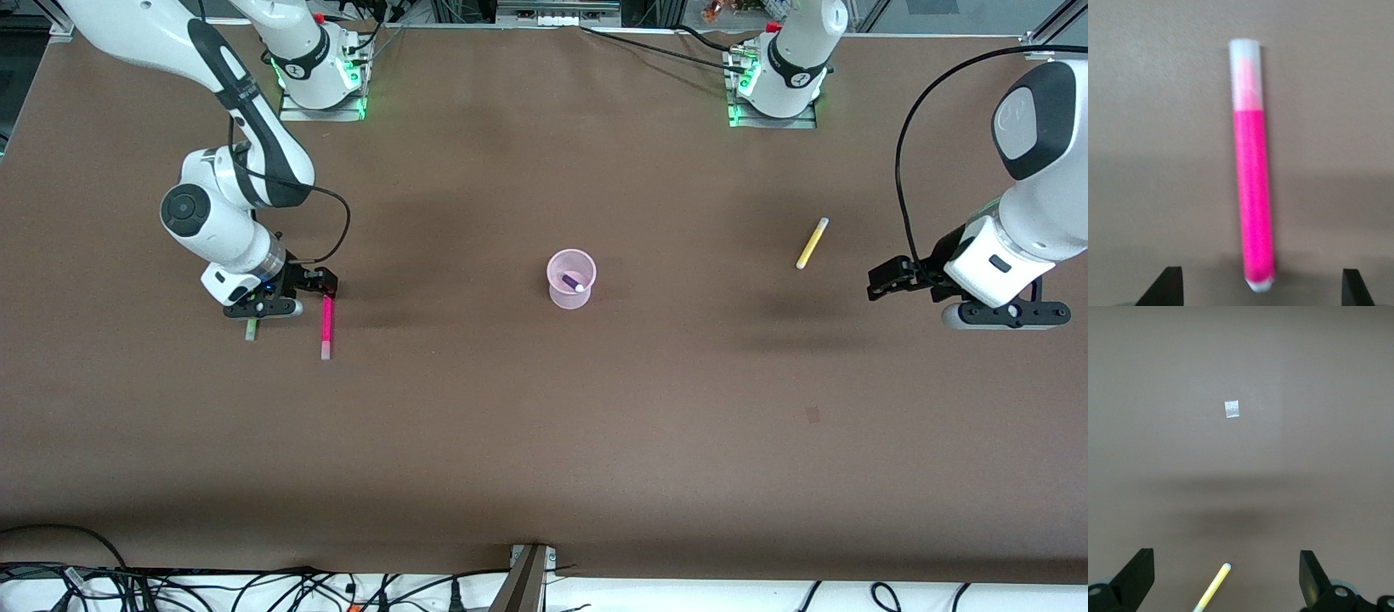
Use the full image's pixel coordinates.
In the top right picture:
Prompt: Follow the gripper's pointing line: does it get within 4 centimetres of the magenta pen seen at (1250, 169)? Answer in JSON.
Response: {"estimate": false}

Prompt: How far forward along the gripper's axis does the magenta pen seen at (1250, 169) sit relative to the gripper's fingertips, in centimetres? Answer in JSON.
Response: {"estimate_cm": 1.7}

